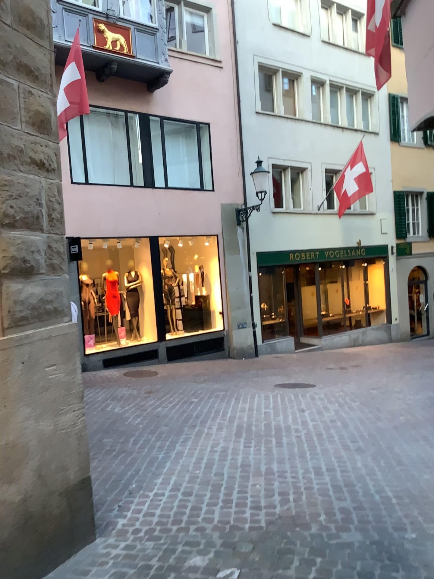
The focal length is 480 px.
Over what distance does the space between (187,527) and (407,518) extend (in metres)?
1.45

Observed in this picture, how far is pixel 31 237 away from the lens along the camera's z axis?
2.65 meters

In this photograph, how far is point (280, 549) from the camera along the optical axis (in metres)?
2.81

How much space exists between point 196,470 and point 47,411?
1.81 meters

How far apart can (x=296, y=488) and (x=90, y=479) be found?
66.5 inches

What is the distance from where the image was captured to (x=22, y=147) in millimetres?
2641

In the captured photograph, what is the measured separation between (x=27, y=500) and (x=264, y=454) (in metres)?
2.41

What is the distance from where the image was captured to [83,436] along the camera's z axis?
120 inches

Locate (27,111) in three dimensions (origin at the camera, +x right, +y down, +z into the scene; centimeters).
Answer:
(-105, -96, 269)

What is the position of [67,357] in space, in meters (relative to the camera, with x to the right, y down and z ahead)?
(-0.89, 0.44, 2.89)

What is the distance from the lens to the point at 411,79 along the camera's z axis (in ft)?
11.7

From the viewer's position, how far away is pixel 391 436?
4785mm

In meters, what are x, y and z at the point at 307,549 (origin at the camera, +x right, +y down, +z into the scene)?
(0.53, 1.54, 2.80)

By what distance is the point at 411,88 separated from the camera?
3568mm

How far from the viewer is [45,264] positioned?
276 centimetres

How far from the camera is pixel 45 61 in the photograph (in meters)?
2.85
